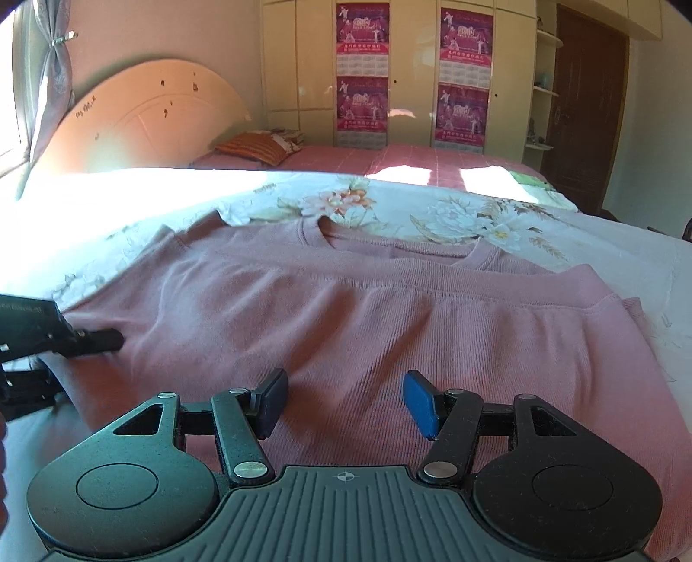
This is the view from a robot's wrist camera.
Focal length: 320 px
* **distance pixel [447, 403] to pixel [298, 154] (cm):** 193.2
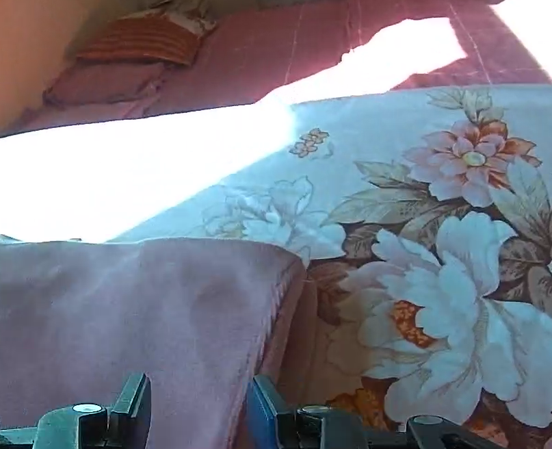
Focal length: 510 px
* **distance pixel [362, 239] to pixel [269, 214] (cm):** 6.8
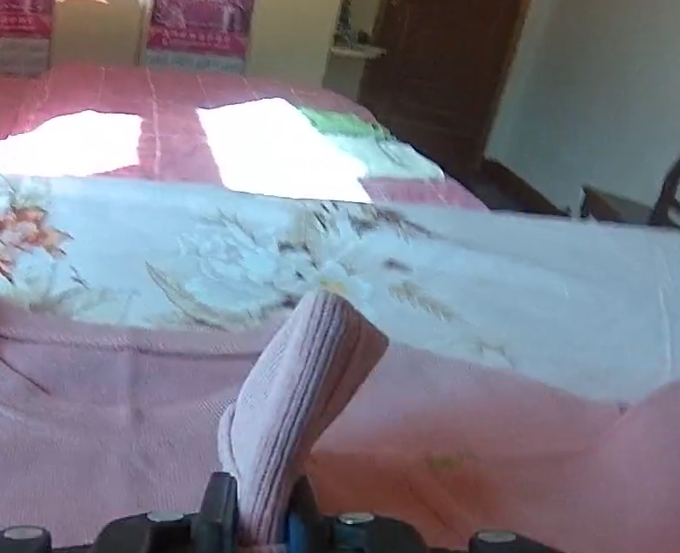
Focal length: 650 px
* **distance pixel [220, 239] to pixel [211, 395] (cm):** 15.1
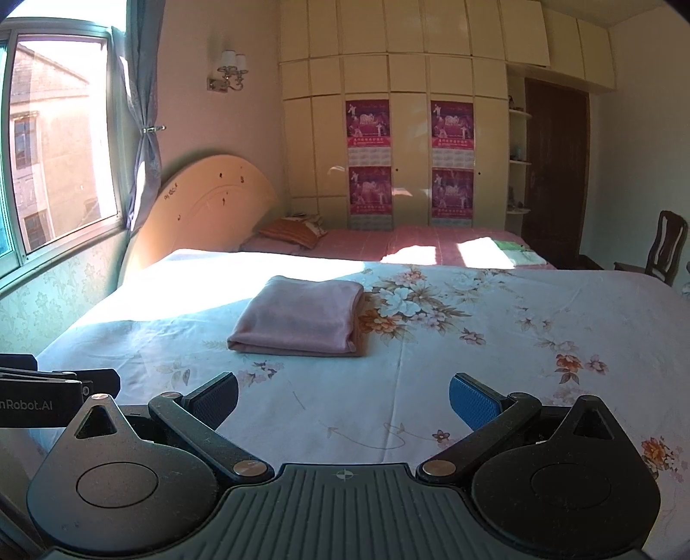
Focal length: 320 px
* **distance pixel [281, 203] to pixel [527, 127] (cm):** 263.4
